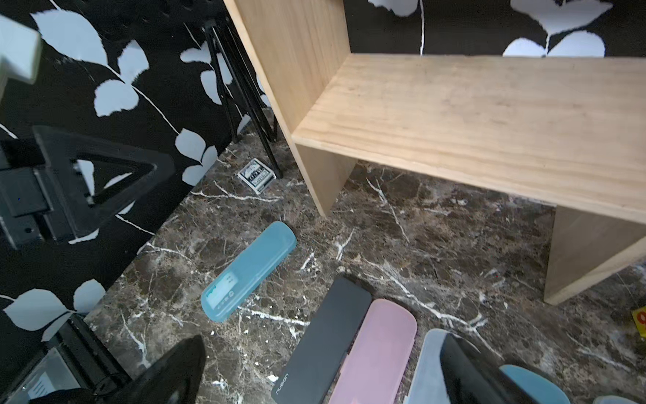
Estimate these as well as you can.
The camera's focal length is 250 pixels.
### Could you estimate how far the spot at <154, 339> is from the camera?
Looks like 470 mm.

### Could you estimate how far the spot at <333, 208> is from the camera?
Looks like 539 mm.

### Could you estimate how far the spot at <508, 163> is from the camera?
Looks like 252 mm.

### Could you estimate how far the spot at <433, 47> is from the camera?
Looks like 494 mm.

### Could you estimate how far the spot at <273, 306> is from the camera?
Looks like 452 mm.

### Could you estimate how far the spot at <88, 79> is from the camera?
Looks like 485 mm.

